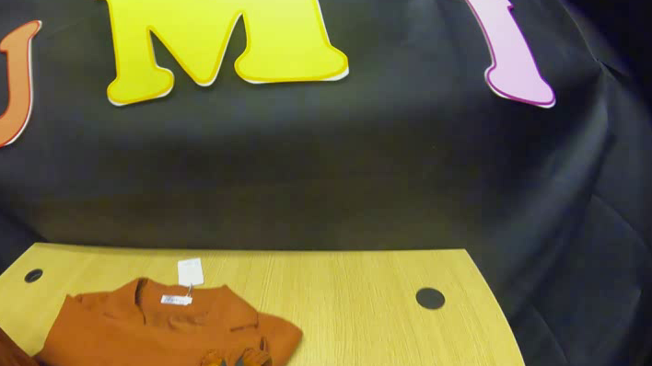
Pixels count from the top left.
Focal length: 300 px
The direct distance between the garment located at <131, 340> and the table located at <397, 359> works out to 0.38 m.
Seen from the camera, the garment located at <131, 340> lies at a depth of 0.29 m.
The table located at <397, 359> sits 0.32 m from the camera.
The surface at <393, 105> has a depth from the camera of 0.40 m.
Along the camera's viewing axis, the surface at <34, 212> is 0.41 m out.
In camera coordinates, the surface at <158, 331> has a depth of 0.32 m.
